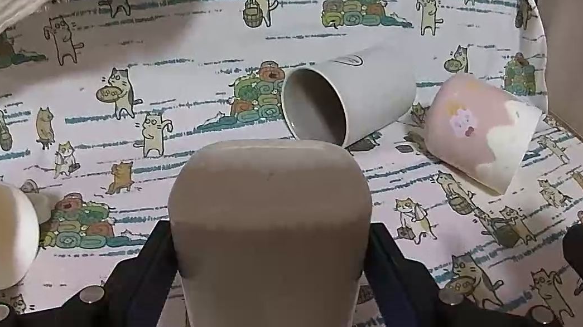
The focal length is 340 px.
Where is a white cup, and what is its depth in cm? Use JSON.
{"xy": [351, 82], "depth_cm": 26.4}
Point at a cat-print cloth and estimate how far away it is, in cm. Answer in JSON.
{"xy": [91, 102], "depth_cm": 31.1}
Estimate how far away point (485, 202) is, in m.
0.249
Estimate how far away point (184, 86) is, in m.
0.332
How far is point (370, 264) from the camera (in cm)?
9.9
